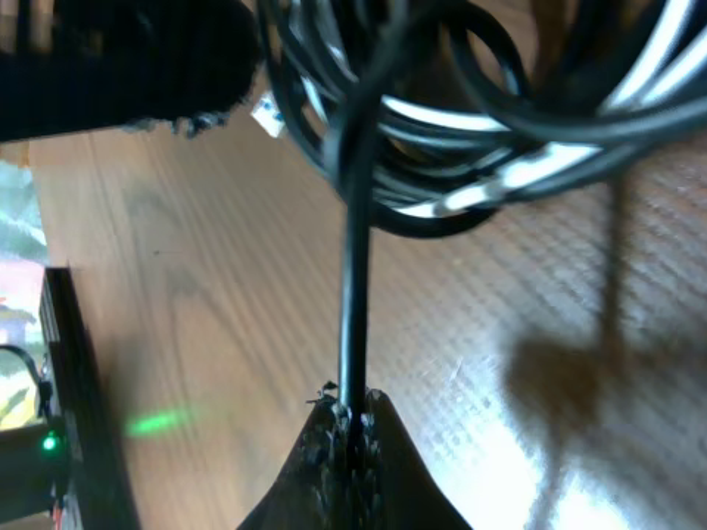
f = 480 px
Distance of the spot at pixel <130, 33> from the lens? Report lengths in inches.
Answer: 2.5 inches
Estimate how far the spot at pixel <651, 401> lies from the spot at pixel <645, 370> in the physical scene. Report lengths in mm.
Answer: 5 millimeters
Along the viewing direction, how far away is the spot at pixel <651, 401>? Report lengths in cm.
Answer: 8.6 centimeters
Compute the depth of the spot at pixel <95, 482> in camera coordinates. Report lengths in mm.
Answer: 323 millimeters
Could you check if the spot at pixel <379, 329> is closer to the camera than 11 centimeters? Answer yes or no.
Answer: no
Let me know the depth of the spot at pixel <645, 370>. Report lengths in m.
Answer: 0.086 meters
